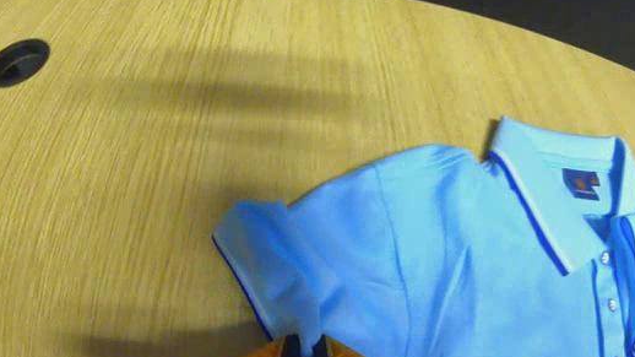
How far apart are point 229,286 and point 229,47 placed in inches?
7.24

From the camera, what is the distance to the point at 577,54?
1.178 feet

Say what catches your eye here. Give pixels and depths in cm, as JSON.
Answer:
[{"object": "light-blue short-sleeved polo shirt", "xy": [503, 303], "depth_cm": 19.5}, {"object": "pale wooden table", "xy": [38, 244], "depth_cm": 16.0}]

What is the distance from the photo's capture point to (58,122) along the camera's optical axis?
19.9 centimetres

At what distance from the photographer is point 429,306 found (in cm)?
18.7

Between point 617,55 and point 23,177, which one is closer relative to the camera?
point 23,177

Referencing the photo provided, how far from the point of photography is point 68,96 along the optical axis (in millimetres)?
210

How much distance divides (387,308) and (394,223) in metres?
0.052

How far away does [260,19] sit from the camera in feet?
0.920

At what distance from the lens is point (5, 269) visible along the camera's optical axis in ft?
0.485

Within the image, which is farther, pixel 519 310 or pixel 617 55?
pixel 617 55

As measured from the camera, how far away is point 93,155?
19.3cm

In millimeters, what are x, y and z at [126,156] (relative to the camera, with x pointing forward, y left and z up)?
(197, 105, 14)

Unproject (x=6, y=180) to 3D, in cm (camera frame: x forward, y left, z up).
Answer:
(17.2, 17.7, -0.1)

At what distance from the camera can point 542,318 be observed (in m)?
0.192

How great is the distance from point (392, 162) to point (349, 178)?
0.099 feet

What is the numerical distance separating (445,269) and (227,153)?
139 millimetres

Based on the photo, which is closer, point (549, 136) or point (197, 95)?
point (197, 95)
